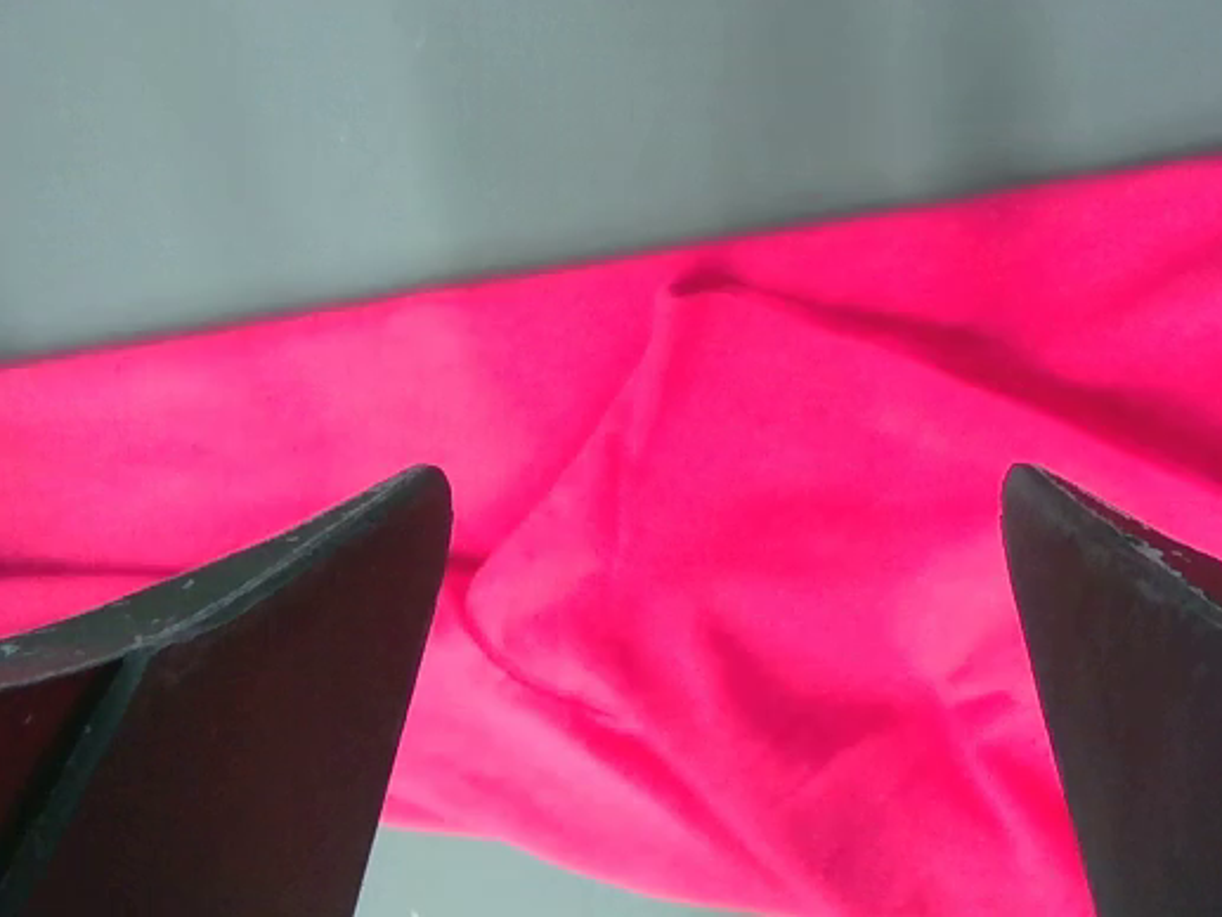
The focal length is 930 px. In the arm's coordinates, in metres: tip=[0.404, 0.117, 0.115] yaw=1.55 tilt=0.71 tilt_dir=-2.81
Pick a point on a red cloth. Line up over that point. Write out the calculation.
Red cloth: pixel (729, 679)
Where the gripper would land: (832, 364)
Offset right in the image ≈ -0.026 m
Offset up in the image ≈ -0.092 m
Image right, in the arm's axes = (cos(yaw), sin(yaw)) = (cos(1.55), sin(1.55)) = (0.021, 1.000)
Image up, in the arm's axes = (-sin(yaw), cos(yaw)) = (-1.000, 0.021)
Move = offset right × image right + offset up × image up = -0.026 × (0.021, 1.000) + (-0.092) × (-1.000, 0.021) = (0.091, -0.028) m
Goal = tip + move = (0.404, 0.117) + (0.091, -0.028) = (0.495, 0.089) m
Distance to move = √(0.091² + (-0.028)²) = 0.095 m
Lined up before the move (within 0.02 m)? 0.095 ≥ 0.02, so no
